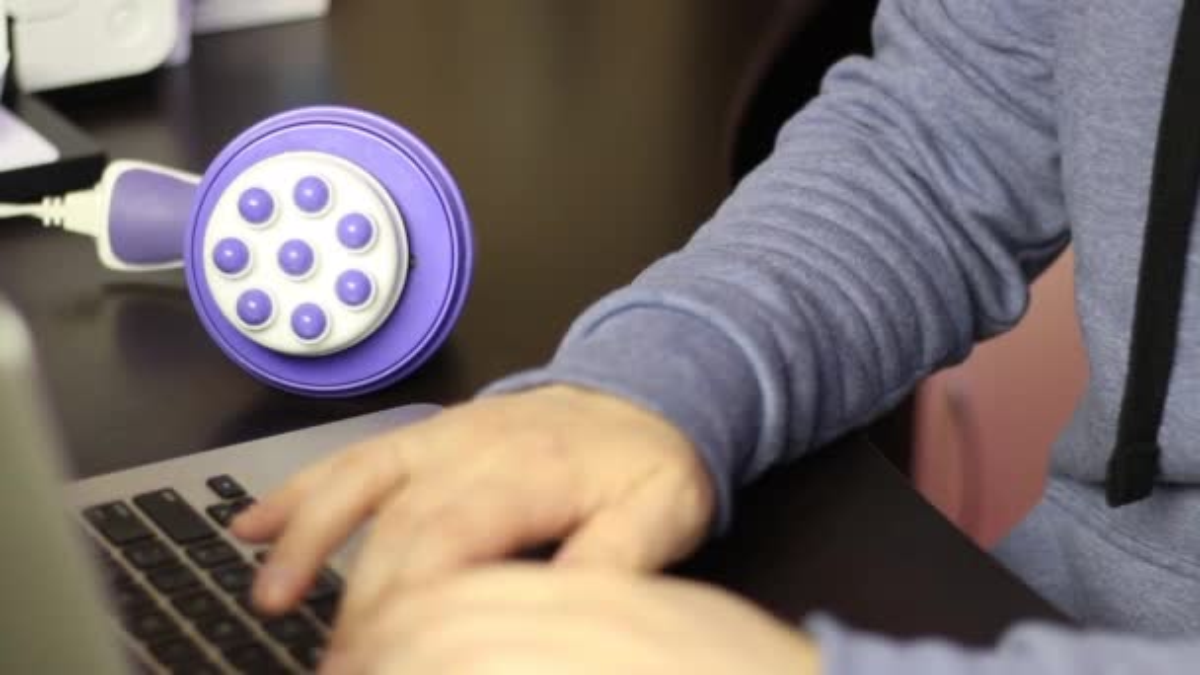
The depth of the purple massager body at x=328, y=251 is 45 in.
Measured from the camera, the farther of pixel x=599, y=413 and pixel x=835, y=168 is pixel x=835, y=168.
The depth of pixel x=885, y=492 is 42 in.
The depth of the keyboard key at x=174, y=516 is 39 in.
As the crow flies, the keyboard key at x=174, y=516 to pixel x=599, y=413 is 7 in.
